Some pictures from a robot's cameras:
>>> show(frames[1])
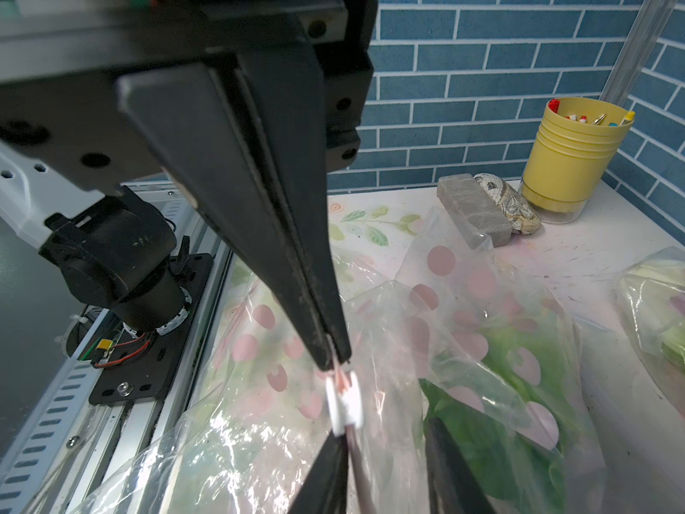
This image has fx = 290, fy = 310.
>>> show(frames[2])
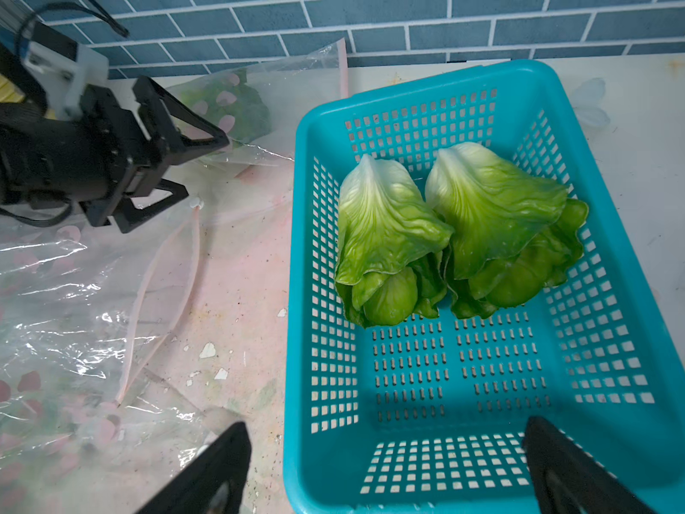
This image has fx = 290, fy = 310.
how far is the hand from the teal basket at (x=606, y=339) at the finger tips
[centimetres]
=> 22
